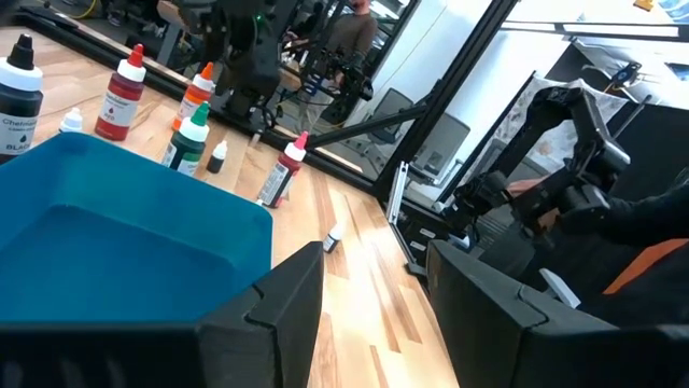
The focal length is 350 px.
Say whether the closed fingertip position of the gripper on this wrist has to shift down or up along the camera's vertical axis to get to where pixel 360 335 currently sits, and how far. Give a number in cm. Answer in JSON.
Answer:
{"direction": "down", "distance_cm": 13.0}

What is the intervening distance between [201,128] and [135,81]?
12.9 centimetres

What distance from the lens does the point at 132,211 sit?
0.331 meters

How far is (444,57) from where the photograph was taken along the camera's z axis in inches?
149.84

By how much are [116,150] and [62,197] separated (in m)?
0.062

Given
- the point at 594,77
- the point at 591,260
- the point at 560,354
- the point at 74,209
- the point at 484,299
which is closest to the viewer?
the point at 560,354

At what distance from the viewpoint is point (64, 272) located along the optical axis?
254mm

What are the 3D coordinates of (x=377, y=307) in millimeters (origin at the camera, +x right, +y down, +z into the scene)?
(38, 139, 439)

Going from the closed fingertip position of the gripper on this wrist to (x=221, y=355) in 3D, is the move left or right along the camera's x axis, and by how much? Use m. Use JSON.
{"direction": "left", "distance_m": 0.025}

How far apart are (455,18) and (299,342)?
13.925 ft

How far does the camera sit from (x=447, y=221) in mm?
936

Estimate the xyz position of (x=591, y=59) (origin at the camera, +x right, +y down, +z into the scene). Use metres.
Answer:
(2.465, -1.382, 3.476)

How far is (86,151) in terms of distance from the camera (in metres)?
0.304

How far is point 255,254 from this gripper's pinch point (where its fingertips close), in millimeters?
242

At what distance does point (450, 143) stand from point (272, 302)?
388.2 cm

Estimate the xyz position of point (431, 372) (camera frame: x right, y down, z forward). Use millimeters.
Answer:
(94, 195, 387)

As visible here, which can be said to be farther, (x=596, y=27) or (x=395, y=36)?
(x=395, y=36)

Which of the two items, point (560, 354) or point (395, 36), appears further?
point (395, 36)

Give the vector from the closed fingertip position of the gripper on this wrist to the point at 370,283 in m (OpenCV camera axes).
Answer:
(0.023, 0.100, 0.371)

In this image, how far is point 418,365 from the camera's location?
384 mm

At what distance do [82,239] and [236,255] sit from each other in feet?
0.438

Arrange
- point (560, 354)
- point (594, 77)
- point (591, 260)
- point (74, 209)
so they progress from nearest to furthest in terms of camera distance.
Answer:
1. point (560, 354)
2. point (74, 209)
3. point (591, 260)
4. point (594, 77)

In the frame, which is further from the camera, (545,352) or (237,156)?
(237,156)

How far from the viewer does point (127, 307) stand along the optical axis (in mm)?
258

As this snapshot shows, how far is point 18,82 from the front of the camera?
27.0 centimetres

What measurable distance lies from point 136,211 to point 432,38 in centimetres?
398.6

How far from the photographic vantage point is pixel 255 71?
450mm
